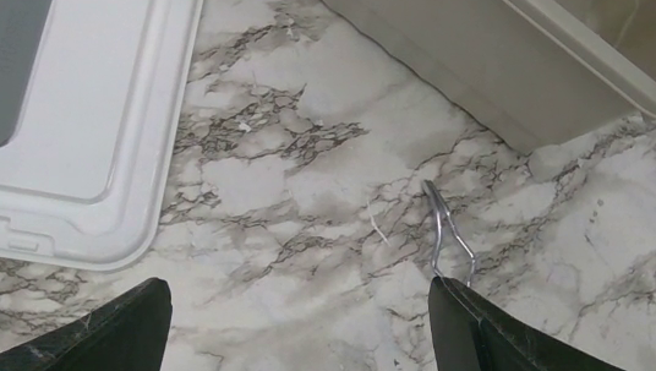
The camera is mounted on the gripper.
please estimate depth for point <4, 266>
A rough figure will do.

around 0.32 m

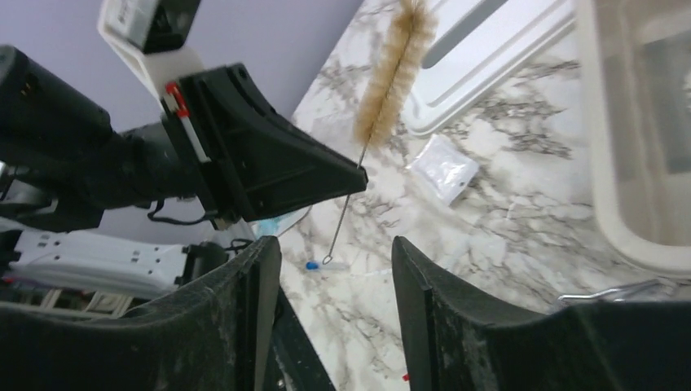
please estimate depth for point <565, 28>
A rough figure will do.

around 0.39 m

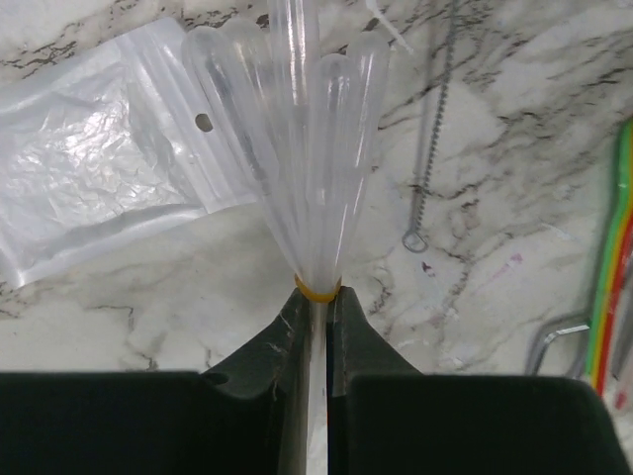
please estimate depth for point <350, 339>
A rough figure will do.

around 0.09 m

